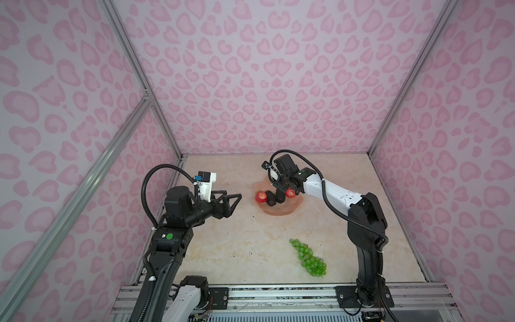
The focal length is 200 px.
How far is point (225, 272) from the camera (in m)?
0.81
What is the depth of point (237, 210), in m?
1.00
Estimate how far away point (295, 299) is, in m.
0.76
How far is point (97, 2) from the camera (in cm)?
67.6
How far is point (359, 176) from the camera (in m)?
1.13
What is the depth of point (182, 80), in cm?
92.0
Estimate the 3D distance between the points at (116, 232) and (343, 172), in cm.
111.4
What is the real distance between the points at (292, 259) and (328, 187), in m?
0.41
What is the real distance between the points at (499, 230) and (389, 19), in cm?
79.6
